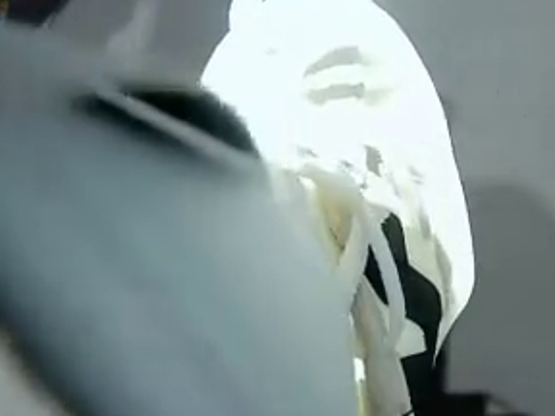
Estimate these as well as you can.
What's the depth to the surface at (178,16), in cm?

24.6

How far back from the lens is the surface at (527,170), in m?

0.157

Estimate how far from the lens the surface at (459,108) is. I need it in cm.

17.3

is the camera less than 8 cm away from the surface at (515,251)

No

